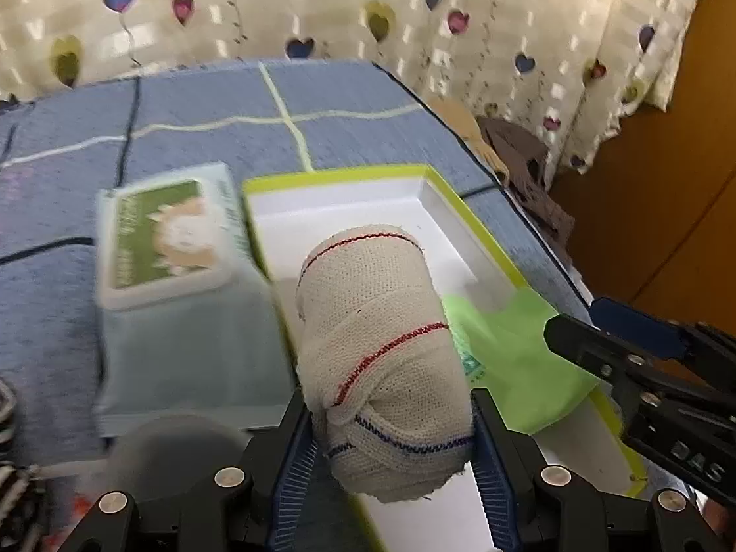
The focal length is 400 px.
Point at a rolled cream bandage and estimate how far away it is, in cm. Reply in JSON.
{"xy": [384, 362], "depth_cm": 9.9}
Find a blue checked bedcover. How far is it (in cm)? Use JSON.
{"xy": [62, 171], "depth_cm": 26.7}
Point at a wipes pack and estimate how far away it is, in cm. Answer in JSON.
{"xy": [171, 236], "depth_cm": 16.5}
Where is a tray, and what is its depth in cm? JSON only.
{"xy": [325, 210], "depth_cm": 29.7}
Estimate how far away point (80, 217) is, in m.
0.241
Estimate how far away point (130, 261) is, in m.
0.151
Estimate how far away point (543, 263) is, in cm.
30.9
